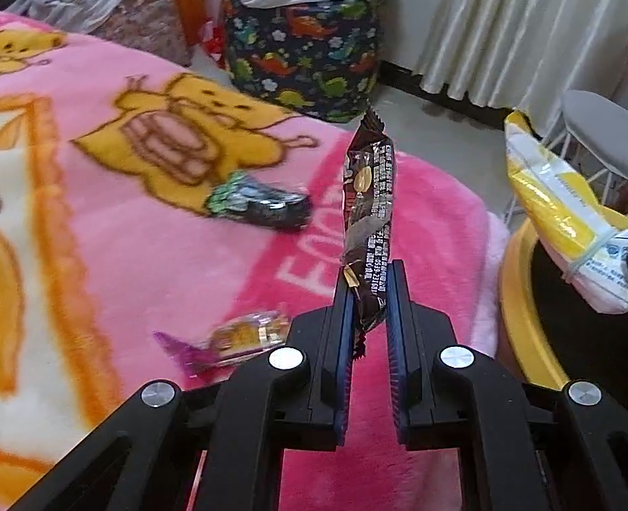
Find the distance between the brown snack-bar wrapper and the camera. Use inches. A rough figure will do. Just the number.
5
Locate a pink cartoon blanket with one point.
<33, 171>
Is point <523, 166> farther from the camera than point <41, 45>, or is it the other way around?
point <41, 45>
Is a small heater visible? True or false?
false
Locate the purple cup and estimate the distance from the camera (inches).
not in frame
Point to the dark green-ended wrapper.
<260, 204>
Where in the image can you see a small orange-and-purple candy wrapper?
<233, 338>
